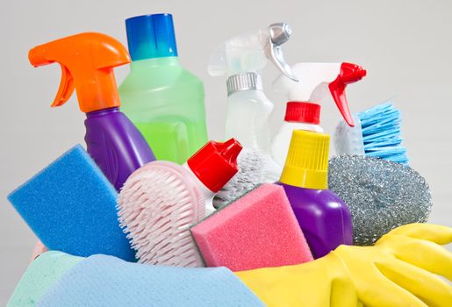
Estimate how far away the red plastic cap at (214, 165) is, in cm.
47.5
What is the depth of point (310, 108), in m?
0.63
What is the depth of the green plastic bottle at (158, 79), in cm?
61.3
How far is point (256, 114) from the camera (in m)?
0.66
